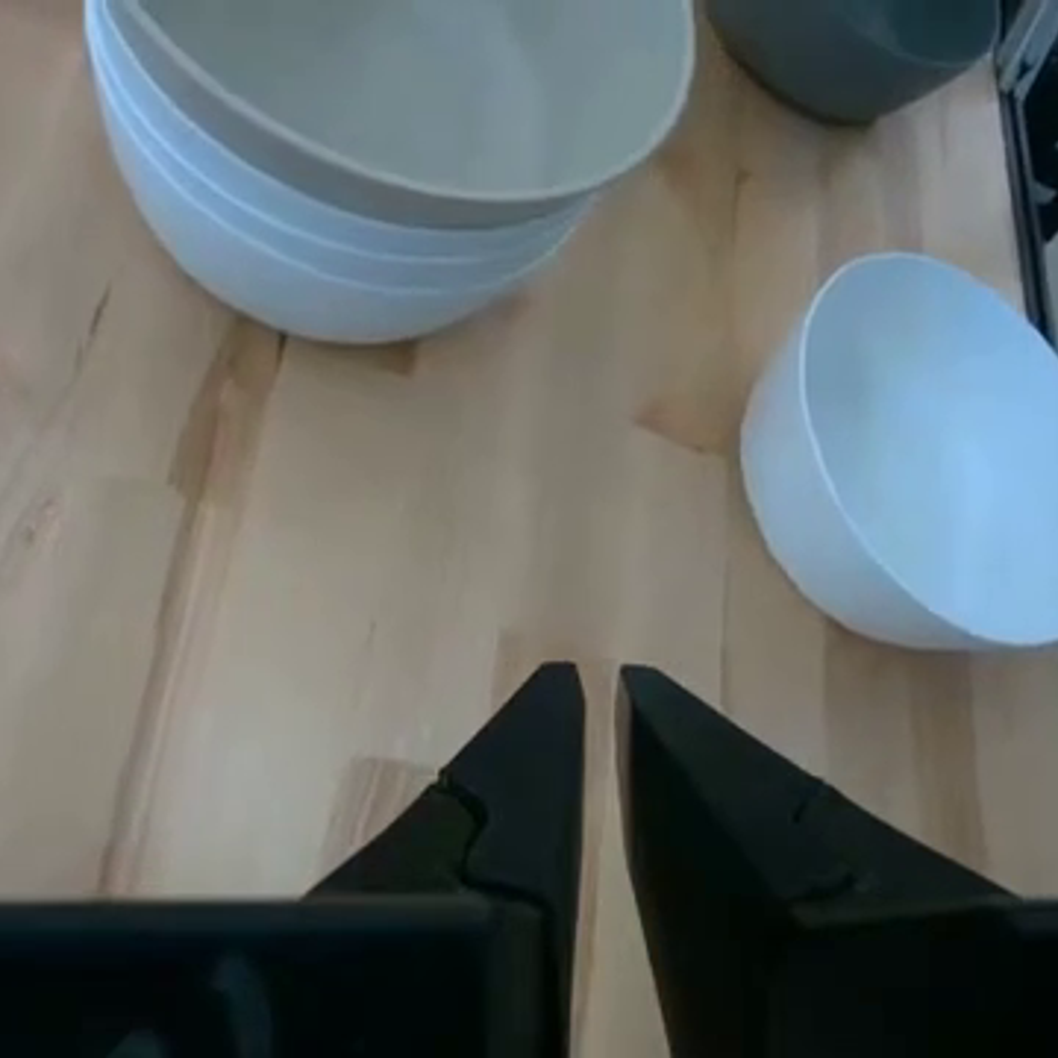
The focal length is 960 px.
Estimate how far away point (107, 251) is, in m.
0.296
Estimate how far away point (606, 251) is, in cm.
38.7
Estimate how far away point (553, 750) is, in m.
0.080
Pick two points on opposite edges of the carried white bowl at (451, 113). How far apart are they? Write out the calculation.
True size ≈ 12.5 cm
Edges: (186, 114), (680, 114)
Apparent size = 680 - 186 = 494 px
